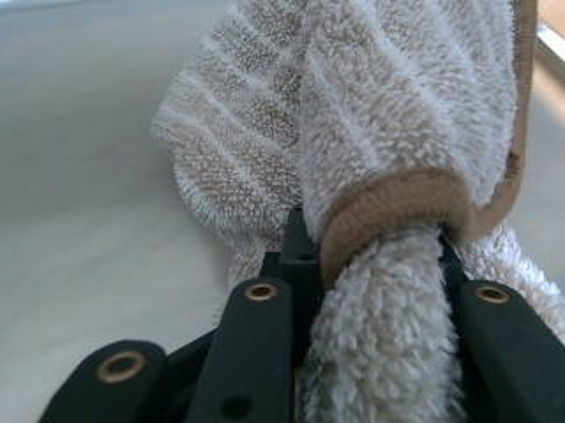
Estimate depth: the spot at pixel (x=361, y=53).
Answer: 4 inches.
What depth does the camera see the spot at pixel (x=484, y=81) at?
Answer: 3 inches.
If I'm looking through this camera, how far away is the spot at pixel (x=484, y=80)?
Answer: 3 inches.
